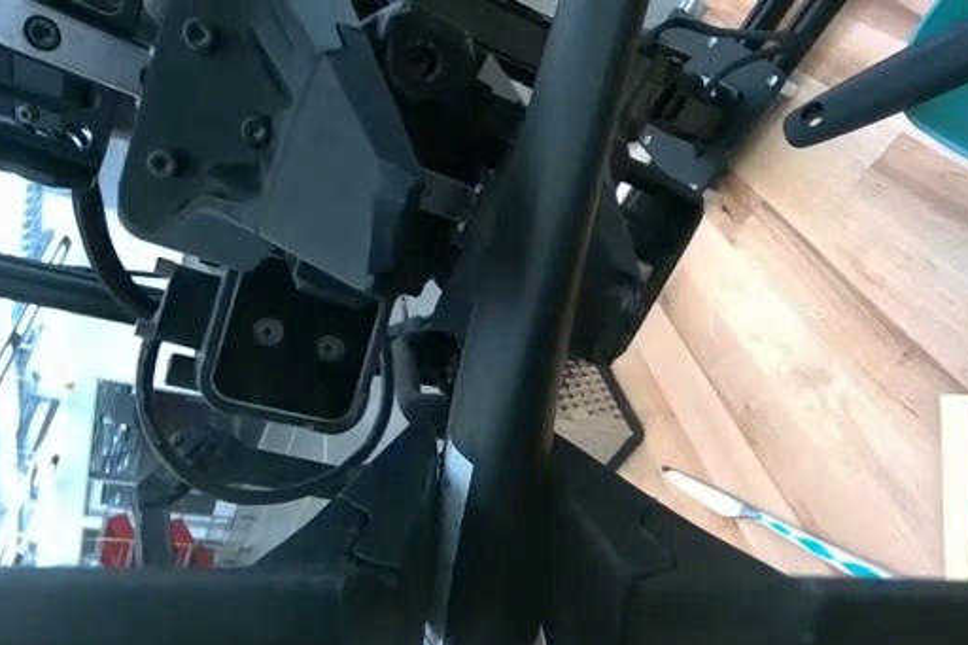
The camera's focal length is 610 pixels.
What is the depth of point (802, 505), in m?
0.44
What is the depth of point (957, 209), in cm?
38.6
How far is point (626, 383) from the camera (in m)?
0.64
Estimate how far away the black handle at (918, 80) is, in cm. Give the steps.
Actual size ≈ 2.8 cm
Opposite edges: (904, 49), (927, 99)
Apparent size = √((927 - 904)² + (99 - 49)²) = 55 px
Depth = focal length × actual size / apparent size = 610 × 2.8 / 55 = 31.1 cm
